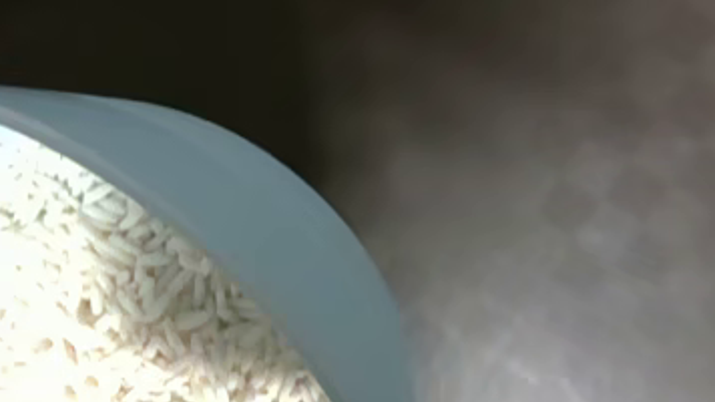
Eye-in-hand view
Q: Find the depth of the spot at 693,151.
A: Judging by eye, the spot at 693,151 is 15.7 cm from the camera.
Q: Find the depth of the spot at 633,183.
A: Judging by eye, the spot at 633,183 is 16.0 cm from the camera.
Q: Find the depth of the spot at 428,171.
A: Judging by eye, the spot at 428,171 is 16.5 cm from the camera.
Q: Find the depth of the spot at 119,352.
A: Judging by eye, the spot at 119,352 is 11.9 cm from the camera.
